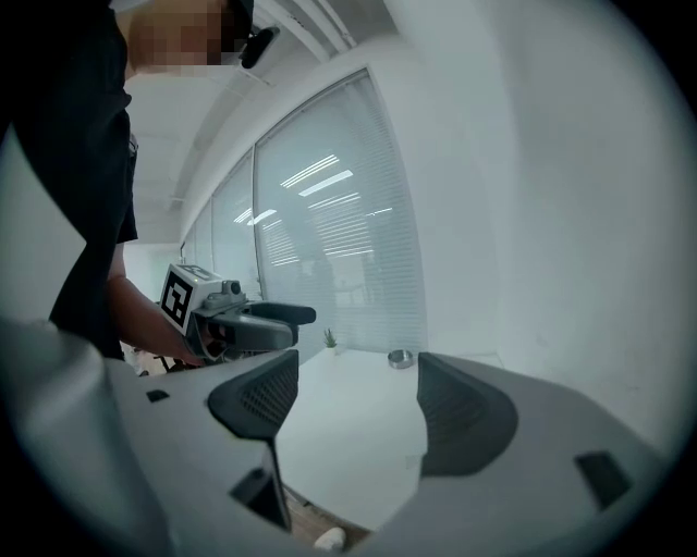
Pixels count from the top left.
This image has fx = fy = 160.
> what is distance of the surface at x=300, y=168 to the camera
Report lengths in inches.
34.4 inches
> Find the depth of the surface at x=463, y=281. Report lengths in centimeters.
54.1 centimeters
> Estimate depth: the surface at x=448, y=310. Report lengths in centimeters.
57.3 centimeters
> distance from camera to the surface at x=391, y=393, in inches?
17.7 inches
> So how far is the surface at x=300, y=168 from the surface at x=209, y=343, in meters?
1.046 meters
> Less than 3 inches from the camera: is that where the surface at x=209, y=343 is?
nope
